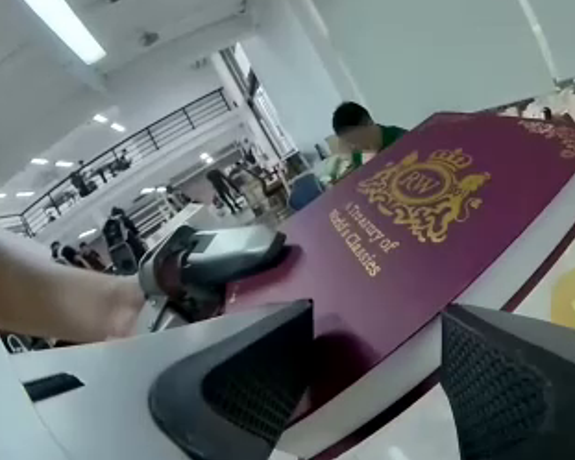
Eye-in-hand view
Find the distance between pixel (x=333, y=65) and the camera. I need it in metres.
approx. 2.245 metres
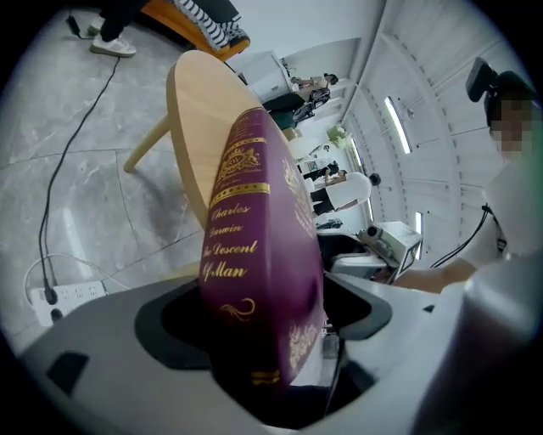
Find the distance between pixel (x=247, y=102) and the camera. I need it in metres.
approx. 0.205 metres
